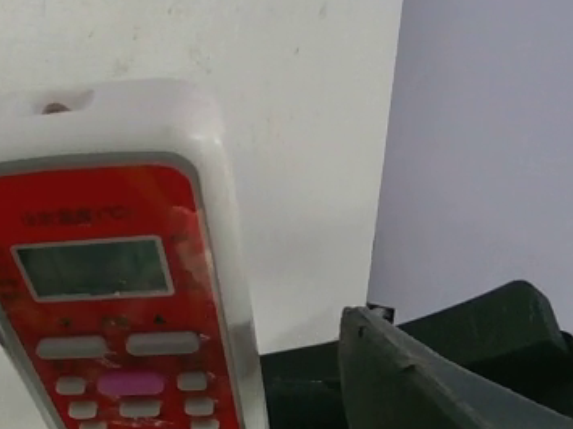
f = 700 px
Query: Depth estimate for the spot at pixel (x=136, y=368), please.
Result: 143 mm
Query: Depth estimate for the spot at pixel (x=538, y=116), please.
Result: 775 mm
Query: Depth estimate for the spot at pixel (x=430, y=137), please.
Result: 830 mm
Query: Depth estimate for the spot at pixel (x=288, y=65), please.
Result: 567 mm
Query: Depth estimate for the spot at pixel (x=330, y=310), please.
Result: 725 mm
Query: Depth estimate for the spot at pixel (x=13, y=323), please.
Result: 129 mm
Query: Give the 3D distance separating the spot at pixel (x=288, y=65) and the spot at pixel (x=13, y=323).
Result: 463 mm
